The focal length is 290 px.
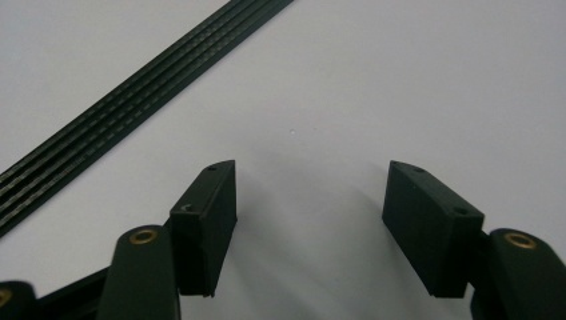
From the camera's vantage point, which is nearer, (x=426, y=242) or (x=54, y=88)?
(x=426, y=242)

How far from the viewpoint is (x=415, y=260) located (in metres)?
0.077

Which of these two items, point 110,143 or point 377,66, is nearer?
point 110,143

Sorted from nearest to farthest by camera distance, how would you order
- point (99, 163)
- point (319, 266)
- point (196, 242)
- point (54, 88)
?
1. point (196, 242)
2. point (319, 266)
3. point (99, 163)
4. point (54, 88)

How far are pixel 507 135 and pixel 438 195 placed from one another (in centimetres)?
8.5

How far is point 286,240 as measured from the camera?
0.106 m

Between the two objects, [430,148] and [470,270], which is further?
[430,148]

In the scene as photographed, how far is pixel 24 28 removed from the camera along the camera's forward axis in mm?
165

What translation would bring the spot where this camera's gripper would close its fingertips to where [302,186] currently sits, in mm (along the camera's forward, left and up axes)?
(4, 1, -4)

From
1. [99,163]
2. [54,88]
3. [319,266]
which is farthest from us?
[54,88]

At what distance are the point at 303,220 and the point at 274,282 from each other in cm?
2.4

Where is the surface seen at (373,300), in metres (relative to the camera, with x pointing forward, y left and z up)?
(0.097, -0.030, -0.047)

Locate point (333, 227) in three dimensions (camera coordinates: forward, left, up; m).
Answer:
(0.108, -0.019, -0.025)

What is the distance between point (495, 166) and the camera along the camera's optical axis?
0.120 m

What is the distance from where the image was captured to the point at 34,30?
0.538 feet

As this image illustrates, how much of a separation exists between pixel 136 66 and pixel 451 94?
0.158m

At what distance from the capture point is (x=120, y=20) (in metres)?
0.168

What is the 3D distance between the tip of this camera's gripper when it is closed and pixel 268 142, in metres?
0.025

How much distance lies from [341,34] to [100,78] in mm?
128

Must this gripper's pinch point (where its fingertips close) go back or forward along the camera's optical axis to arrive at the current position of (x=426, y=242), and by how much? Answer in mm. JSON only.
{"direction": "back", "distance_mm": 40}

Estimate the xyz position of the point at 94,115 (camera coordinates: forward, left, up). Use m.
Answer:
(0.130, 0.085, 0.020)

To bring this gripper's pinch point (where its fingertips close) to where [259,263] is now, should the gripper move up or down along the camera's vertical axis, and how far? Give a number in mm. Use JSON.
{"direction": "down", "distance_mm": 30}

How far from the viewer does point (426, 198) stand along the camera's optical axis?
0.072 m

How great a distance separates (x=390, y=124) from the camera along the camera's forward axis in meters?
0.130

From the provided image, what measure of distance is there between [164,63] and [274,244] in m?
0.105

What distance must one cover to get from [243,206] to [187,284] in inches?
1.84

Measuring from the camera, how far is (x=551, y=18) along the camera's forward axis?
0.540 ft
